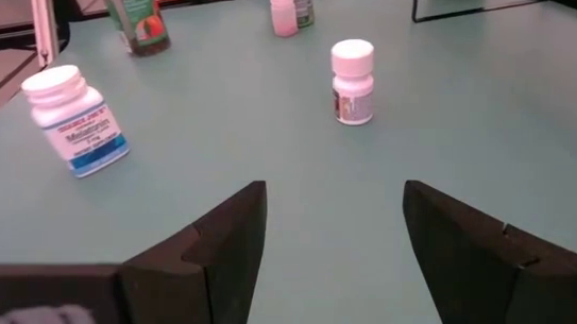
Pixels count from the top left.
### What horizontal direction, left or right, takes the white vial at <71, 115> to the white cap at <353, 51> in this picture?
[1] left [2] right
2

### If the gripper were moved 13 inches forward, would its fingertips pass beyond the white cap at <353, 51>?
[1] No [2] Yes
2

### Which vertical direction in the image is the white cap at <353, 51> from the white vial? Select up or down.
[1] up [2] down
1

